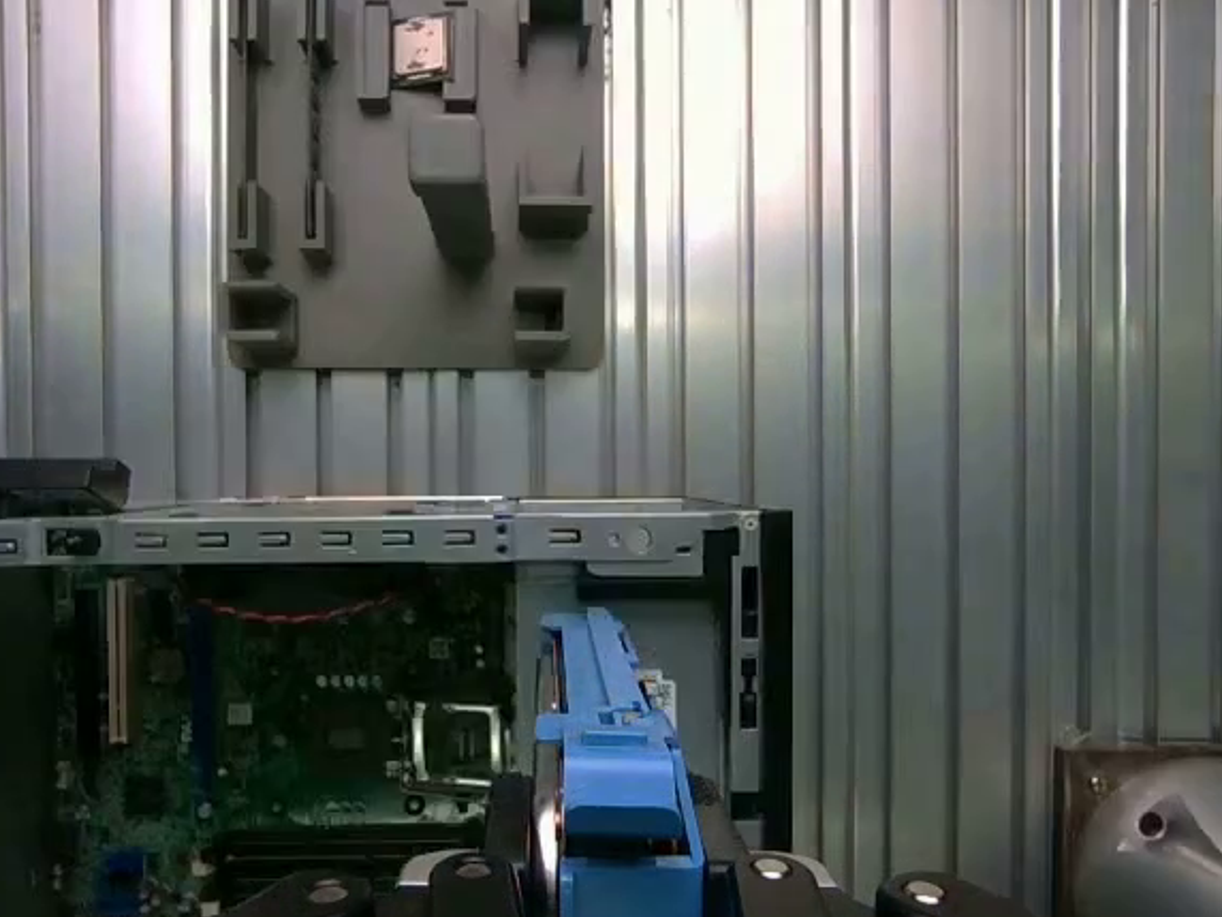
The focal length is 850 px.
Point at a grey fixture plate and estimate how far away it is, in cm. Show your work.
Position in the image: (362, 281)
Opposite edges: (227, 166), (603, 166)
Size in pixels = 603 - 227 = 376 px
Physical size ~ 20.6 cm
Depth = focal length * physical size / size in pixels = 850 * 20.6 / 376 = 46.6 cm
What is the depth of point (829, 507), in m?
0.485
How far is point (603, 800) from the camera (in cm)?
12.4
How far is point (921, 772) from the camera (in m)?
0.489
